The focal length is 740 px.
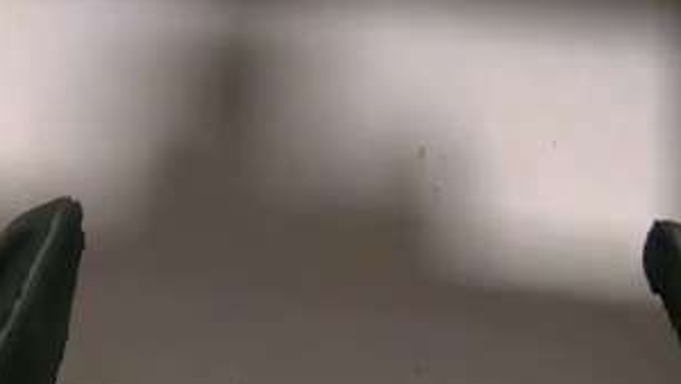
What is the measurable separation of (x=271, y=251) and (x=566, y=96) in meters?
0.129

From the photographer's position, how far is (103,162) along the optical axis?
0.274 metres

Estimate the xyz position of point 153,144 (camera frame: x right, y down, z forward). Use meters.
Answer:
(-0.070, -0.017, 0.278)

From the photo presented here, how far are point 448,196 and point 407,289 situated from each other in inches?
1.53

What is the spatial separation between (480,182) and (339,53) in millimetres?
73

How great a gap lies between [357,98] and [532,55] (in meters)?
0.071

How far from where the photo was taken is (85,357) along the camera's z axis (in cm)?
25.4

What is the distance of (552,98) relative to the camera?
293mm

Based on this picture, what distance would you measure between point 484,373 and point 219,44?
0.520 ft

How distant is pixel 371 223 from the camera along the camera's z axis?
27.3 centimetres

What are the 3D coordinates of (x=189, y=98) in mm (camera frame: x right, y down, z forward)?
(-58, -35, 285)

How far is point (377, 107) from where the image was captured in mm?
287

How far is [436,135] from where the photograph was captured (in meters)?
0.286

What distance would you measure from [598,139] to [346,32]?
105mm

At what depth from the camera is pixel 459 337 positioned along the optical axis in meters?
0.263

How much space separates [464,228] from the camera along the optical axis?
27.5 cm

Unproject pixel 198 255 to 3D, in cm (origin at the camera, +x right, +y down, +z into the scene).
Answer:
(-5.1, 2.3, 26.4)

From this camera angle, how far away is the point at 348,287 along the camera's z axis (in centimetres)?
26.4
